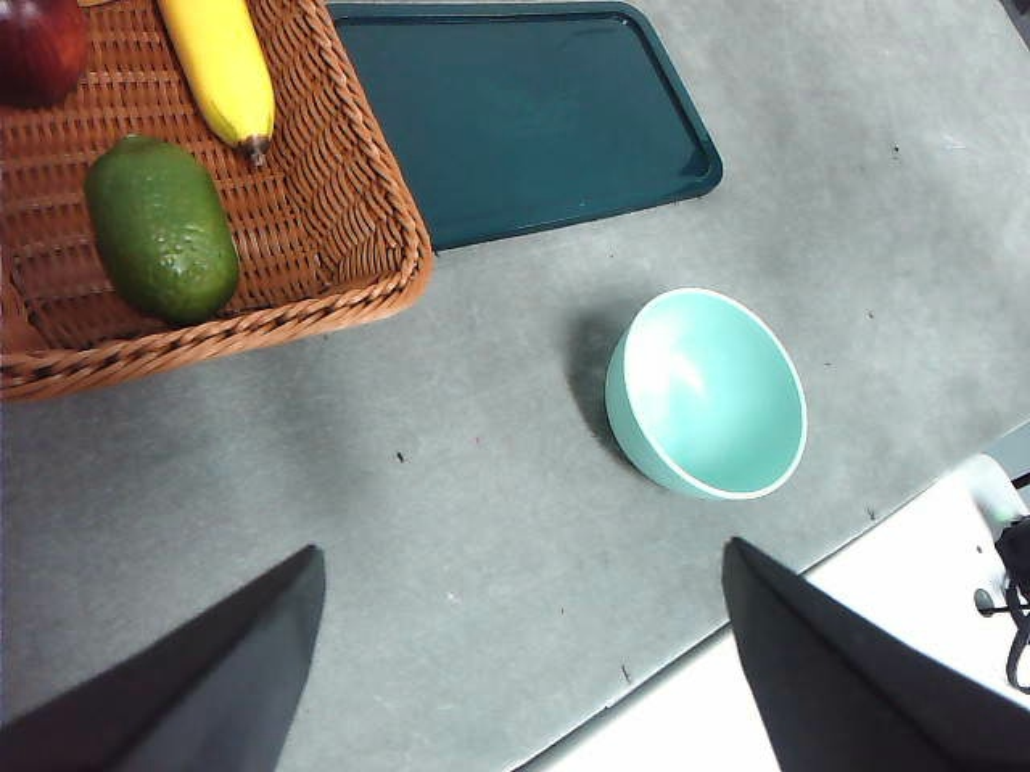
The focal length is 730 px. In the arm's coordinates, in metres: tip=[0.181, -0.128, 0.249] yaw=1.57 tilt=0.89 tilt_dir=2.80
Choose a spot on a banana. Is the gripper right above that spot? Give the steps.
Banana: at (216, 65)
Going straight down, the gripper lands at: (324, 681)
Error right in the picture: about -0.091 m
Error up in the picture: about 0.259 m
Picture right, in the arm's axes = (cos(yaw), sin(yaw)) = (cos(1.57), sin(1.57)) = (0.001, 1.000)
Picture up, in the arm's axes = (-sin(yaw), cos(yaw)) = (-1.000, 0.001)
Move = error right * picture right + error up * picture up = -0.091 * (0.001, 1.000) + 0.259 * (-1.000, 0.001) = (-0.259, -0.091) m
Target = tip + move = (0.181, -0.128) + (-0.259, -0.091) = (-0.078, -0.219) m
Distance to move = sqrt((-0.259)^2 + (-0.091)^2) = 0.275 m
Lined up (within 0.02 m)? 0.275 >= 0.02, so no
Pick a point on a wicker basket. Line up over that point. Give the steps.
Wicker basket: at (346, 209)
Going straight down, the gripper lands at: (324, 681)
Error right in the picture: about -0.023 m, ignoring height (the point only appears right of the landing spot because of the viewpoint)
Error up in the picture: about 0.209 m
Picture right, in the arm's axes = (cos(yaw), sin(yaw)) = (cos(1.57), sin(1.57)) = (0.001, 1.000)
Picture up, in the arm's axes = (-sin(yaw), cos(yaw)) = (-1.000, 0.001)
Move = error right * picture right + error up * picture up = -0.023 * (0.001, 1.000) + 0.209 * (-1.000, 0.001) = (-0.209, -0.023) m
Target = tip + move = (0.181, -0.128) + (-0.209, -0.023) = (-0.028, -0.151) m
Distance to move = sqrt((-0.209)^2 + (-0.023)^2) = 0.210 m
Lined up to begin with (within 0.02 m)? 0.210 >= 0.02, so no
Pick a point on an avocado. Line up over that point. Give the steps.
Avocado: at (163, 229)
Going straight down, the gripper lands at: (324, 681)
Error right in the picture: about -0.093 m
Error up in the picture: about 0.156 m
Picture right, in the arm's axes = (cos(yaw), sin(yaw)) = (cos(1.57), sin(1.57)) = (0.001, 1.000)
Picture up, in the arm's axes = (-sin(yaw), cos(yaw)) = (-1.000, 0.001)
Move = error right * picture right + error up * picture up = -0.093 * (0.001, 1.000) + 0.156 * (-1.000, 0.001) = (-0.156, -0.093) m
Target = tip + move = (0.181, -0.128) + (-0.156, -0.093) = (0.025, -0.221) m
Distance to move = sqrt((-0.156)^2 + (-0.093)^2) = 0.182 m
Lined up to begin with (within 0.02 m)? 0.182 >= 0.02, so no
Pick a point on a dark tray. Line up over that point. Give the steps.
Dark tray: at (515, 123)
Going straight down, the gripper lands at: (324, 681)
Error right in the picture: about 0.076 m
Error up in the picture: about 0.335 m
Picture right, in the arm's axes = (cos(yaw), sin(yaw)) = (cos(1.57), sin(1.57)) = (0.001, 1.000)
Picture up, in the arm's axes = (-sin(yaw), cos(yaw)) = (-1.000, 0.001)
Move = error right * picture right + error up * picture up = 0.076 * (0.001, 1.000) + 0.335 * (-1.000, 0.001) = (-0.335, 0.076) m
Target = tip + move = (0.181, -0.128) + (-0.335, 0.076) = (-0.154, -0.052) m
Distance to move = sqrt((-0.335)^2 + 0.076^2) = 0.344 m
Lined up to begin with (within 0.02 m)? 0.344 >= 0.02, so no
